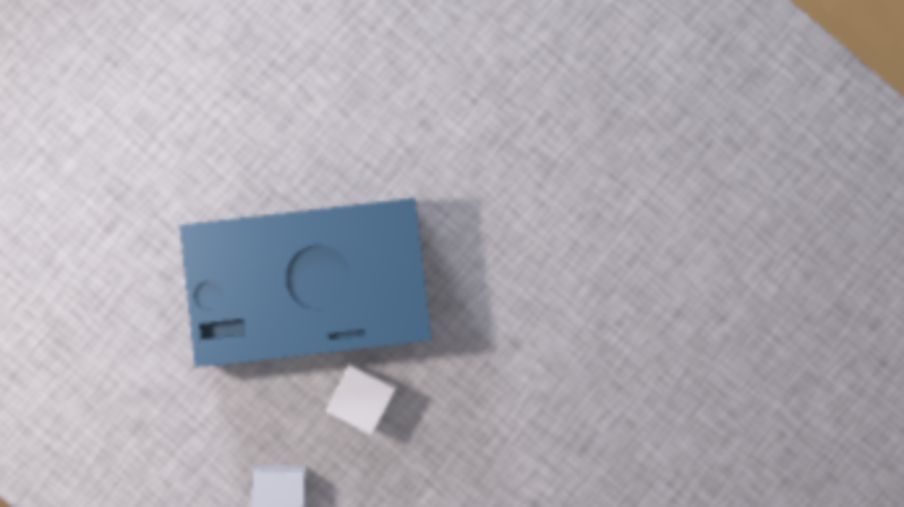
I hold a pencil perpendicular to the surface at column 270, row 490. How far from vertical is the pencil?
0°.
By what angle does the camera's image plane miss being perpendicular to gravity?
3°.
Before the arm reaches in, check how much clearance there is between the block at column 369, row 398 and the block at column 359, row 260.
1.3 centimeters.
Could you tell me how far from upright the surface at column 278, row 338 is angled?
90°.
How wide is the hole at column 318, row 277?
5.1 centimeters.
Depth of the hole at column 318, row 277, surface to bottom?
0.7 centimeters.
